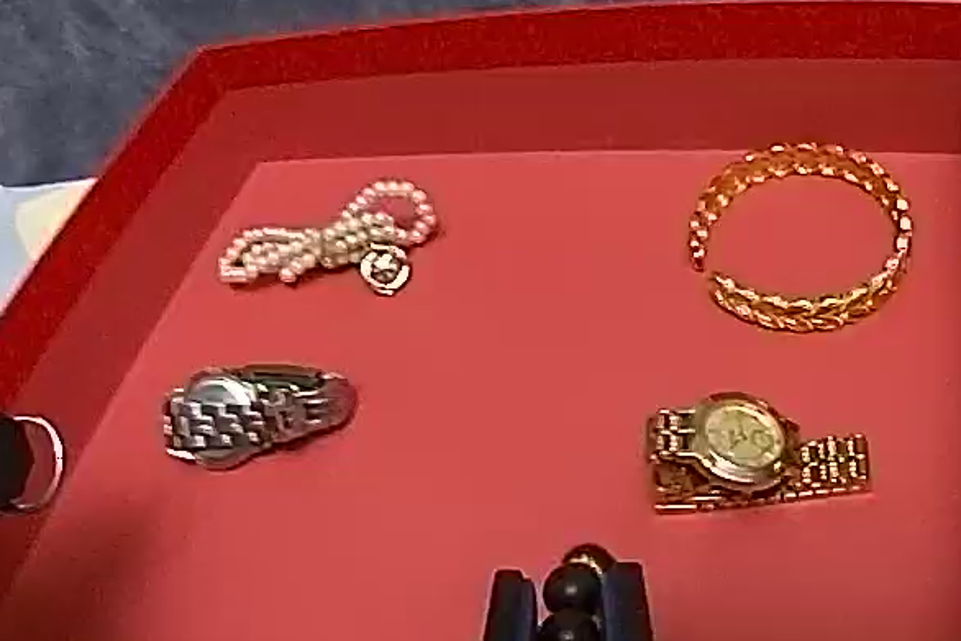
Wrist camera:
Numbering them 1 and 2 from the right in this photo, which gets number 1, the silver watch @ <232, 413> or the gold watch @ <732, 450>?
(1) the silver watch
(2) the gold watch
2

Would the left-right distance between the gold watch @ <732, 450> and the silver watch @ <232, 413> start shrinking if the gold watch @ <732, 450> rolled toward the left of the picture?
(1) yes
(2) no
1

